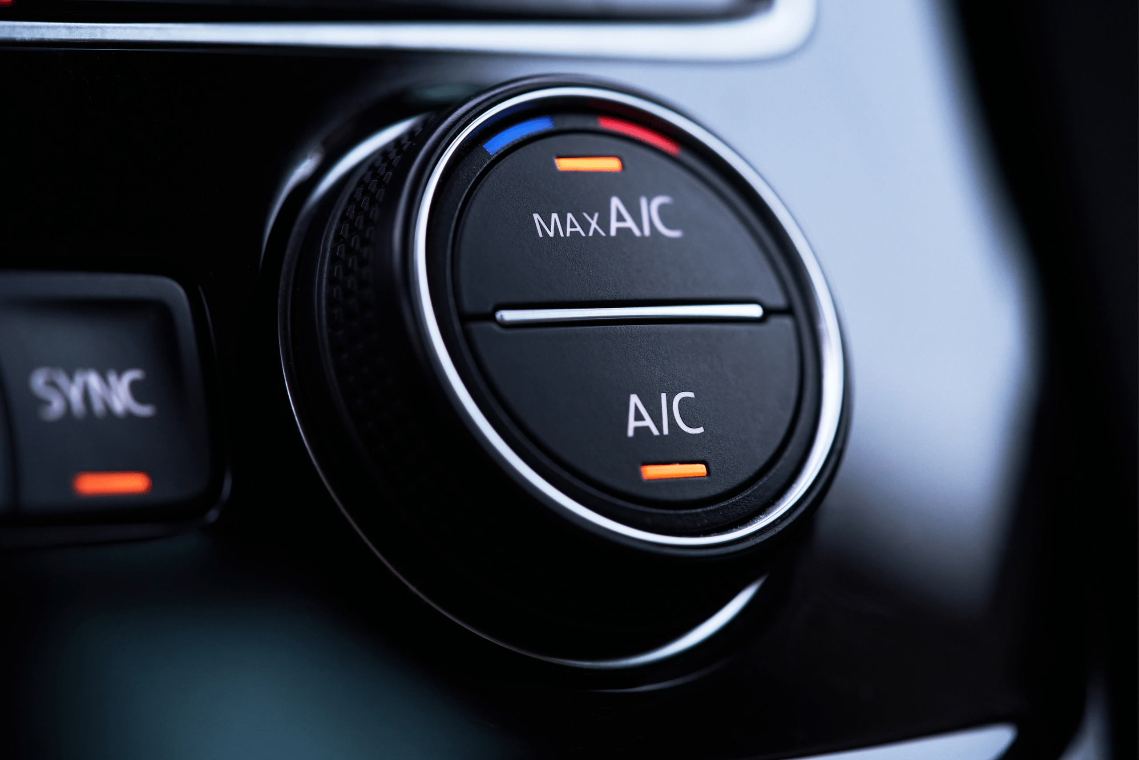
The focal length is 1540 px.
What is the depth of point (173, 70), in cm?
13.8
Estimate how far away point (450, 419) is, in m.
0.121
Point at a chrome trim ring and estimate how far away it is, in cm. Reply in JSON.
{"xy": [532, 476], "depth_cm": 12.2}
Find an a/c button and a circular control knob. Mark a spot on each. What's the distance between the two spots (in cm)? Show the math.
A/c button: pixel (649, 400), depth ≈ 12.9 cm
Circular control knob: pixel (566, 369), depth ≈ 12.8 cm
Gap across the image ≈ 0.7 cm
Depth gap = 12.9 - 12.8 = 0.1 cm
Straight-line distance = √(gap across the image² + depth gap²) = √(0.7² + 0.1²) = 0.7 cm
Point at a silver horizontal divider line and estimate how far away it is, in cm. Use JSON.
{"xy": [629, 313], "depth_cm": 13.3}
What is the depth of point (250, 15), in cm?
14.2
